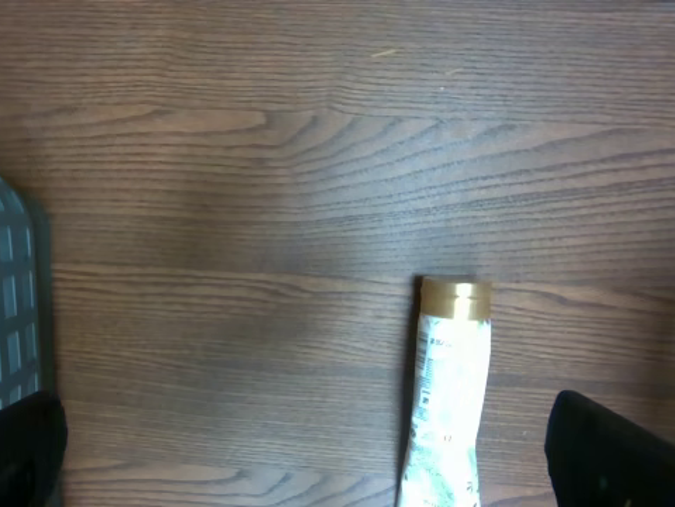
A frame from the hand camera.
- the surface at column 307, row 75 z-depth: 35.0 centimetres
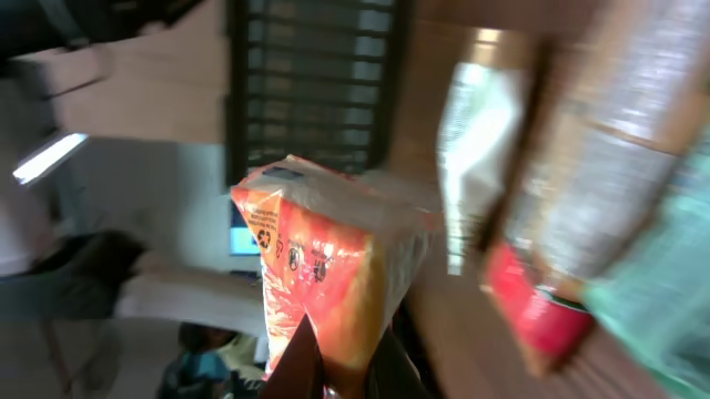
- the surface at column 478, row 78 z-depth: 27.6 centimetres
